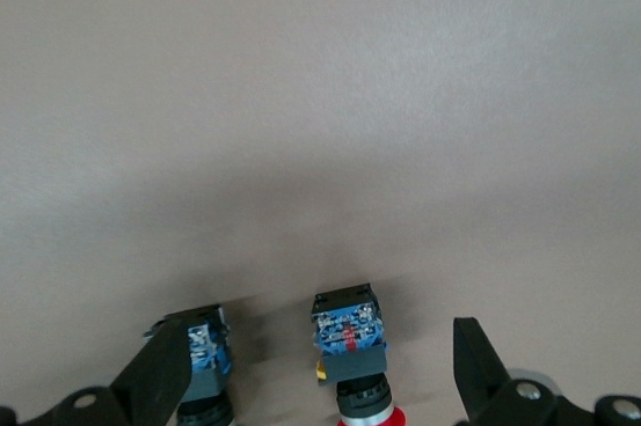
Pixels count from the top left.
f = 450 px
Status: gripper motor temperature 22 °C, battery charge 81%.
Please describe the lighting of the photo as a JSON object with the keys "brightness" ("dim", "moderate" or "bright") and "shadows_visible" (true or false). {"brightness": "moderate", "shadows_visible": true}
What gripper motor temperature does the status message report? 22 °C
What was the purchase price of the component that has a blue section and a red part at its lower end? The purchase price cannot be determined from the photo.
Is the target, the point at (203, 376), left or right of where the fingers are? left
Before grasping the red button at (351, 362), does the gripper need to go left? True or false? False
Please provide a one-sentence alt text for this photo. Two components with black and blue housings lie on a plain, pale surface between the black fingers of a gripper.
